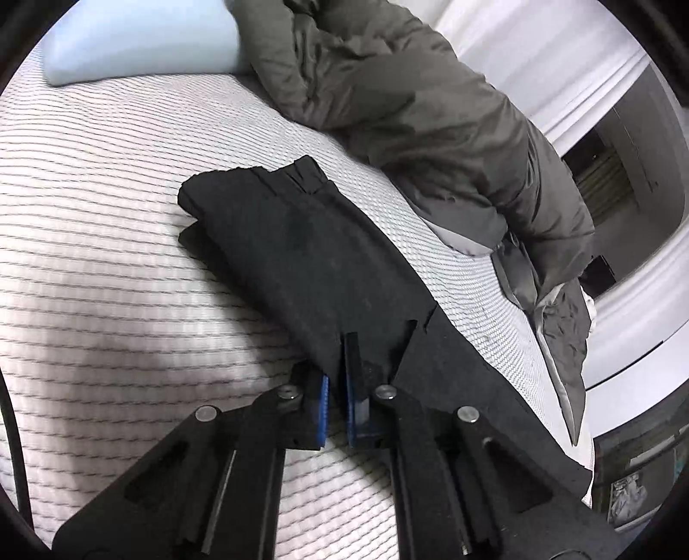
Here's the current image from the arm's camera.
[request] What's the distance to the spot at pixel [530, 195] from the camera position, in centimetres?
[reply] I'd say 56.3 cm.
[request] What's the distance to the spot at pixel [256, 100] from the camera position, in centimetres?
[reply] The depth is 37.6 cm.
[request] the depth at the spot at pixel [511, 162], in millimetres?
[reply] It's about 463 mm away.
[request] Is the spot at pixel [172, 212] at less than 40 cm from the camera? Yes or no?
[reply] yes
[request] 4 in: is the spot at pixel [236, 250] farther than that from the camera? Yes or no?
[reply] yes
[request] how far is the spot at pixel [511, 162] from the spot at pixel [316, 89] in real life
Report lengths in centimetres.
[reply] It's about 44.6 cm.
